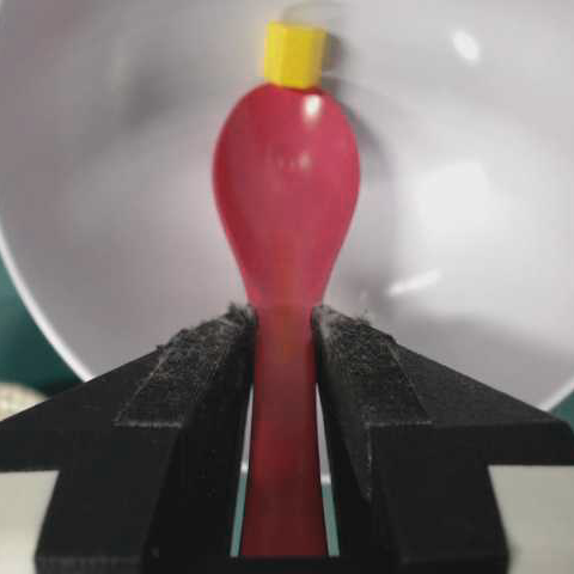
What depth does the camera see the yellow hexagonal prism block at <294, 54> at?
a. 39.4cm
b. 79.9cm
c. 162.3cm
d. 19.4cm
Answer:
d. 19.4cm
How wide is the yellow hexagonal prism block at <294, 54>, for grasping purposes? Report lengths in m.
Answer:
0.015m
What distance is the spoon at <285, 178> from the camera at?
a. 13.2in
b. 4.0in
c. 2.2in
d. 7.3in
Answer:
d. 7.3in
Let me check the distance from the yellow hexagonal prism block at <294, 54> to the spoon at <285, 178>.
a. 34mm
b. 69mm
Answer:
a. 34mm
